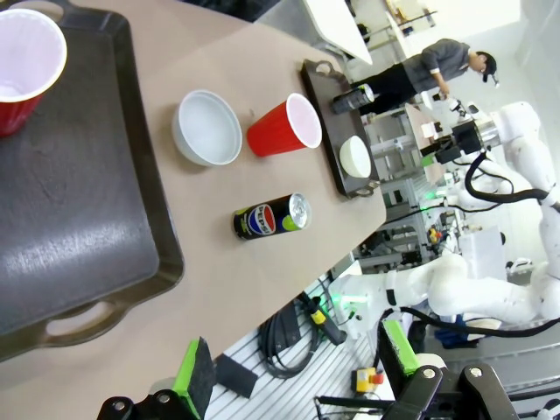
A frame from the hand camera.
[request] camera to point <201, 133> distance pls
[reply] approx. 0.471 m
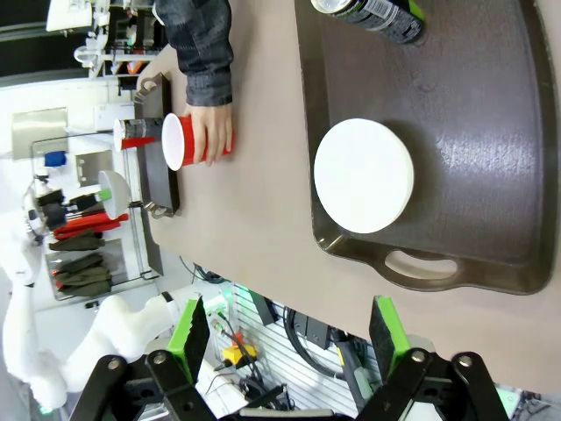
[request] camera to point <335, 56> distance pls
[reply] approx. 0.355 m
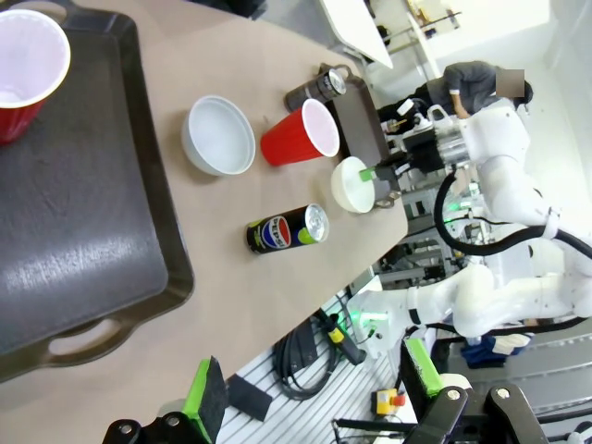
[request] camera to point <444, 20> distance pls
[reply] approx. 4.102 m
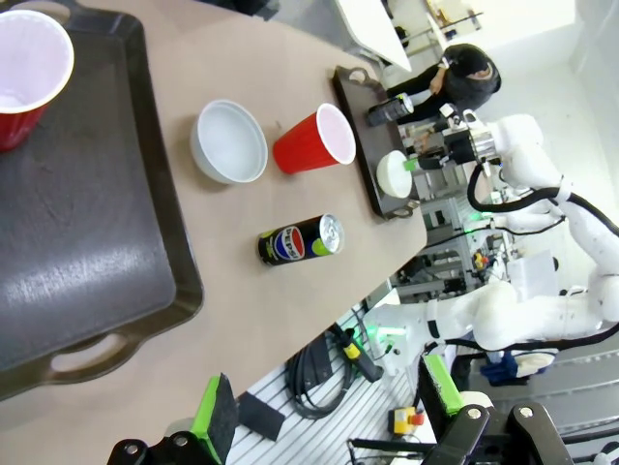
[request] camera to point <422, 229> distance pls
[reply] approx. 1.032 m
